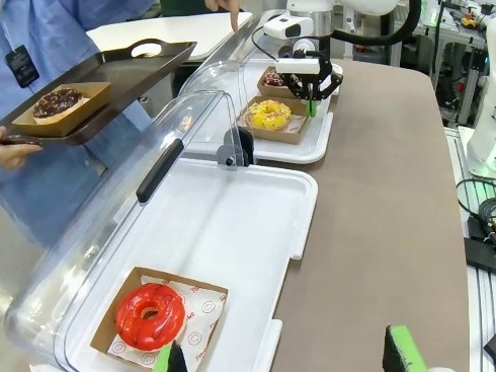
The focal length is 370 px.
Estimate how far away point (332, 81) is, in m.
0.662
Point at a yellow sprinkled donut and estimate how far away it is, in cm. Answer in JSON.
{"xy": [270, 115], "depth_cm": 72.4}
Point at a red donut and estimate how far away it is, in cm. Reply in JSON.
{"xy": [152, 317], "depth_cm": 43.8}
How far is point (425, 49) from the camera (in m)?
2.325
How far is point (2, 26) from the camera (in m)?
0.479
